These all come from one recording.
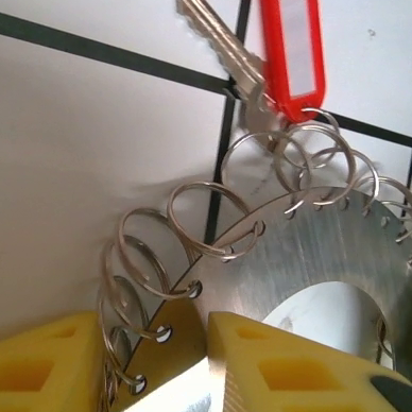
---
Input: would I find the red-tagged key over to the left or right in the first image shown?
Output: Right.
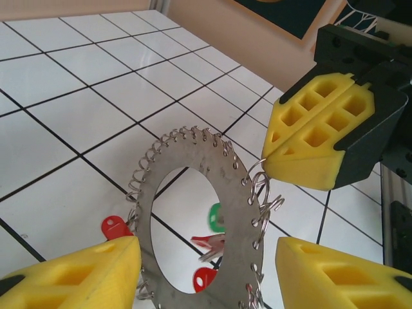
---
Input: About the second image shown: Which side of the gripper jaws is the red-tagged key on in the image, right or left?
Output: Left.
